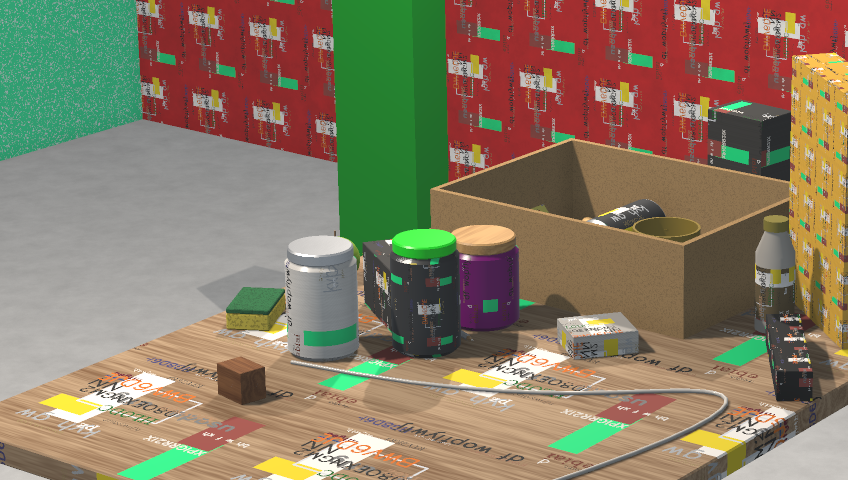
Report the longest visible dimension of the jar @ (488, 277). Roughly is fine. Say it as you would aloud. thirteen centimetres
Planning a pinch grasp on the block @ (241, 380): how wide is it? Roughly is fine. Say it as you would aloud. five centimetres
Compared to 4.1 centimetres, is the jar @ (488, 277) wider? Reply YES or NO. YES
